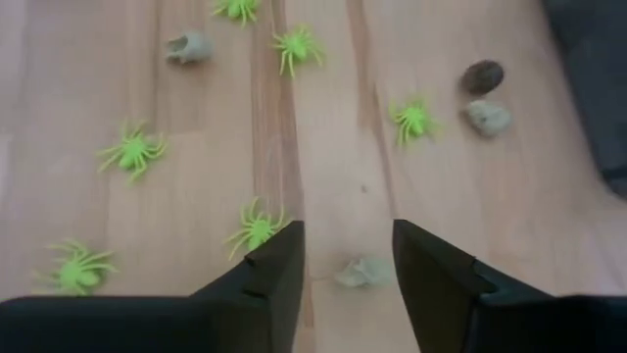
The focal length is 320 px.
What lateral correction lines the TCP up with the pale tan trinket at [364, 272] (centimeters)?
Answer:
right: 1.4
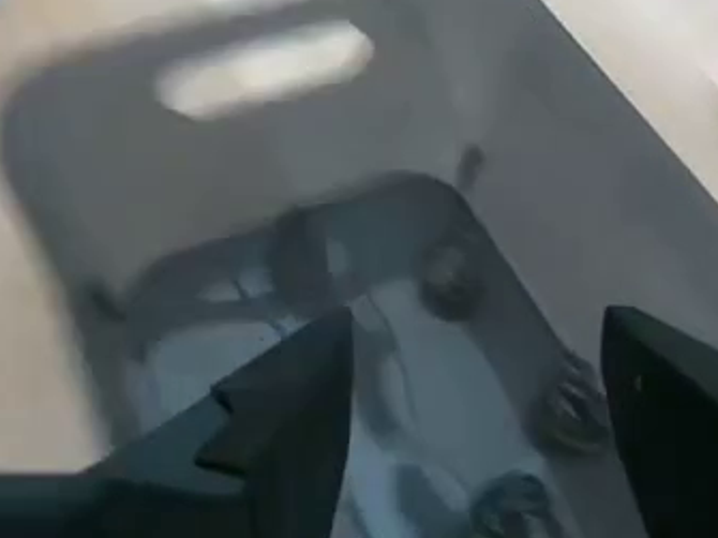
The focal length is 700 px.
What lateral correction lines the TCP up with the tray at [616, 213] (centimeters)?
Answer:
right: 4.5
